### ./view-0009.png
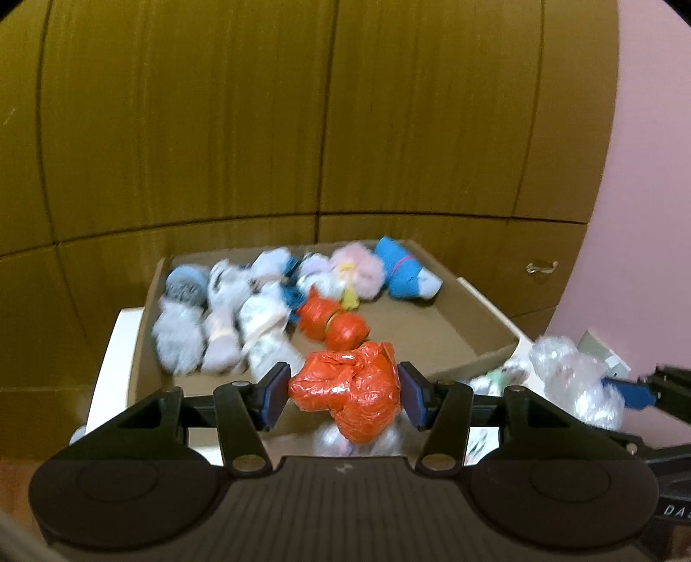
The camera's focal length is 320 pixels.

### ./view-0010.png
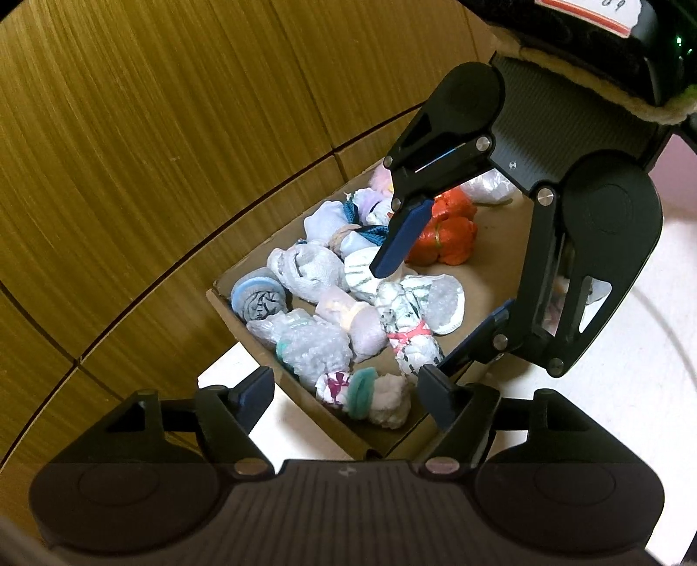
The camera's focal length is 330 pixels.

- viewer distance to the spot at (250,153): 26.2 cm
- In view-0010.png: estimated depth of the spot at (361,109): 31.0 cm
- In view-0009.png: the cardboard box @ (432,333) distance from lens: 30.5 cm
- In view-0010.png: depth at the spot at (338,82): 28.0 cm
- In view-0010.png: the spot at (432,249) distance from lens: 24.7 cm
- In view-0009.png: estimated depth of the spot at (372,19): 25.6 cm
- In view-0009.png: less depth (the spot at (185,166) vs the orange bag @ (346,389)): The orange bag @ (346,389)
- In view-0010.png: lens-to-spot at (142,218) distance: 22.4 cm
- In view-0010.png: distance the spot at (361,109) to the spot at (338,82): 4.3 cm
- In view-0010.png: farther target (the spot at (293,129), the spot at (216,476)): The spot at (293,129)
